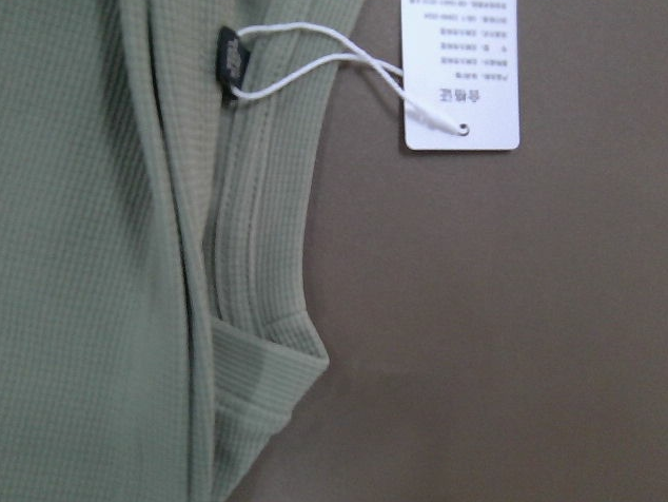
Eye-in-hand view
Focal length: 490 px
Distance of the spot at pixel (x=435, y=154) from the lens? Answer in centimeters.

16.0cm.

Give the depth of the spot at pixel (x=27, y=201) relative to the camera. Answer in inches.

5.2in.

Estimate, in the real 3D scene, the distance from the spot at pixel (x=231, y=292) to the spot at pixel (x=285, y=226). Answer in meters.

0.026m.

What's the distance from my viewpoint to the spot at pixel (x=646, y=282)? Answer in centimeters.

17.8cm.

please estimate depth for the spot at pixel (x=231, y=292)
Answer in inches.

5.8in.

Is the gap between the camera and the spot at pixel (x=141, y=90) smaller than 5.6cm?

No.

